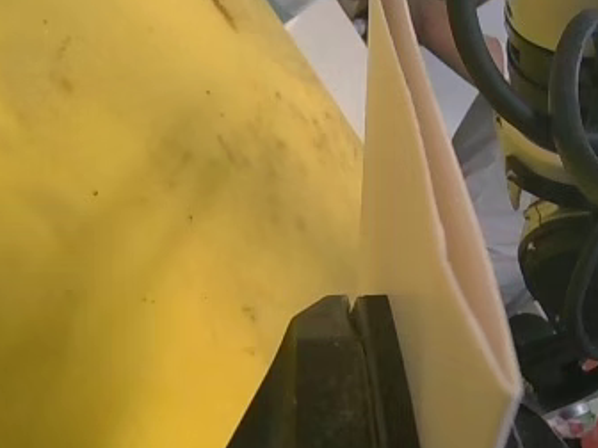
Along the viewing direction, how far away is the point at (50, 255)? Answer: Approximately 19.0 cm.
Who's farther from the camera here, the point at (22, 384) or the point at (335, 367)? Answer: The point at (22, 384).
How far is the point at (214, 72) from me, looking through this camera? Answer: Approximately 33.5 cm.
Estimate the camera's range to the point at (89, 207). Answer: Approximately 21.4 cm.
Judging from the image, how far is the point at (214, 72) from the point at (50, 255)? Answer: Approximately 16.8 cm.
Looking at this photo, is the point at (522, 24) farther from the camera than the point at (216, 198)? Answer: No.
